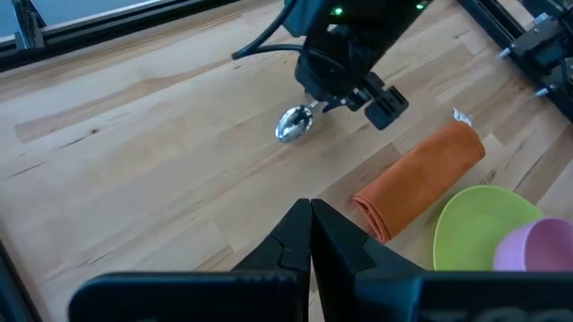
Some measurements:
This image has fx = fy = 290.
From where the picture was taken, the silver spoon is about 15.7 in away.
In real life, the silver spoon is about 2.5 in long.
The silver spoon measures 1.6 in across.
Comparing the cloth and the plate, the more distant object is the plate.
